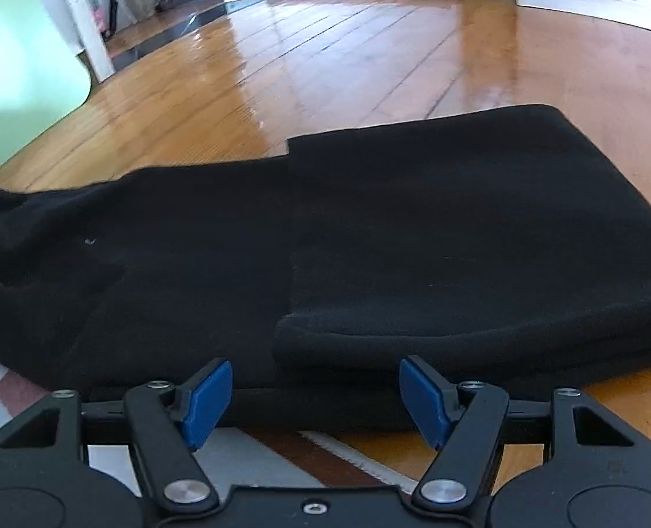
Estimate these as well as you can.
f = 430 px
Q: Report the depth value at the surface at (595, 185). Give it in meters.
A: 0.283 m.
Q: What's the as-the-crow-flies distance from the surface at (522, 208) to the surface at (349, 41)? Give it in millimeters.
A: 575 mm.
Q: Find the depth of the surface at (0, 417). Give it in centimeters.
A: 24.1 cm.
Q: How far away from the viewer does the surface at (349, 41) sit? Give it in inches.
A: 28.2 in.
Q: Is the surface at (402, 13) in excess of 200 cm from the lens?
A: No.
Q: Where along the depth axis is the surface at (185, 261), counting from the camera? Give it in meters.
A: 0.289 m.
